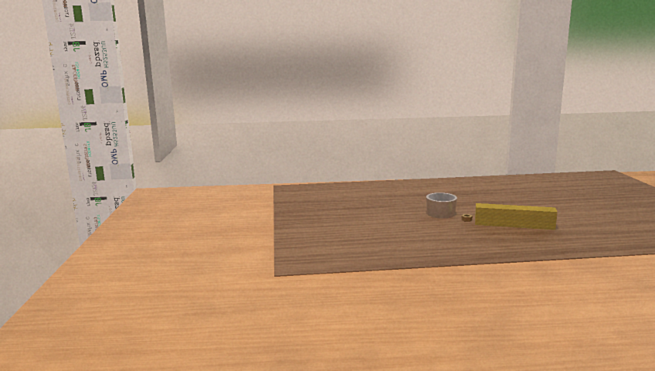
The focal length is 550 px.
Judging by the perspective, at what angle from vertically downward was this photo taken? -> 74 degrees
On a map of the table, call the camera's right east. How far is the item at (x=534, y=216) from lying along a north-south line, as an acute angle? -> 76 degrees
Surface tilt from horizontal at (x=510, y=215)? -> 90 degrees
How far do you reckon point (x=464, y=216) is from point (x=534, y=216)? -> 9.0 centimeters
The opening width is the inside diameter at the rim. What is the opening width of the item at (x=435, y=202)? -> 3.7 centimeters
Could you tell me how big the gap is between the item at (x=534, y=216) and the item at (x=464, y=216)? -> 0.3 centimeters
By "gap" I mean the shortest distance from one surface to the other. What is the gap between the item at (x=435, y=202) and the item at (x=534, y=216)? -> 2.9 centimeters
